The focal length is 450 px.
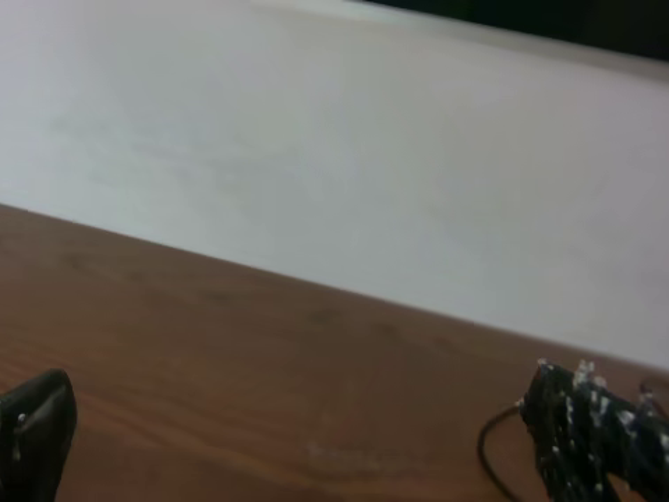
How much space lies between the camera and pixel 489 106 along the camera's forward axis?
22.36 inches

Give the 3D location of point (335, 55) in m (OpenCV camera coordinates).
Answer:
(0.000, -0.240, 0.554)

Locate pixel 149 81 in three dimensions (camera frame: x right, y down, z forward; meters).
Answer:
(-0.245, -0.225, 0.576)

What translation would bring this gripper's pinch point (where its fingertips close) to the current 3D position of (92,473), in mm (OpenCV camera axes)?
(-168, 129, 221)

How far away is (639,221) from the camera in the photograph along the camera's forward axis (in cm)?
61.1

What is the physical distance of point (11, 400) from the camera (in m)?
0.075

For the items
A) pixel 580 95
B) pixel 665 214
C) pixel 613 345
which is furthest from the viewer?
pixel 613 345

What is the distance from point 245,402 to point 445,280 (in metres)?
0.350

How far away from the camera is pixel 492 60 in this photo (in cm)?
54.9

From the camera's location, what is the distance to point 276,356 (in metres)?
0.494

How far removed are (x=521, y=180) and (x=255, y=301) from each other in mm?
375

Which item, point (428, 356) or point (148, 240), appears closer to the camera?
point (428, 356)

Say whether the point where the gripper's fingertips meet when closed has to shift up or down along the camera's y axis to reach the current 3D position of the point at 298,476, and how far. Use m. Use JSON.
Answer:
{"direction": "down", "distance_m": 0.148}

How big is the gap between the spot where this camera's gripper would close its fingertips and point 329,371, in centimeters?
41.2

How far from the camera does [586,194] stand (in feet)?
1.975

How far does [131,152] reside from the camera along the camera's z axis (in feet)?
2.009

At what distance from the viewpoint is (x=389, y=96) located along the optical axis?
0.569m

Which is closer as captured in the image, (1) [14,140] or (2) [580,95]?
(2) [580,95]

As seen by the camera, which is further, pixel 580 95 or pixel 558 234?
pixel 558 234

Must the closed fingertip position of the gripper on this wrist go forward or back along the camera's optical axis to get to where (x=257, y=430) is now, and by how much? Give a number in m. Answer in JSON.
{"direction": "forward", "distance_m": 0.299}

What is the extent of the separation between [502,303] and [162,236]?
50.4 cm

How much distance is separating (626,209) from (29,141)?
818mm

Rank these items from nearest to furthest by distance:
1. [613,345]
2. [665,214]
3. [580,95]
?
[580,95], [665,214], [613,345]

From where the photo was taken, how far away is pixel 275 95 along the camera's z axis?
575mm

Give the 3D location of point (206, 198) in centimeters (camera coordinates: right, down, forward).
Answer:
(-18.3, -7.4, 63.0)

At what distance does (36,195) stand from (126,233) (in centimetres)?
14.9

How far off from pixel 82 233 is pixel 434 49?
541 millimetres
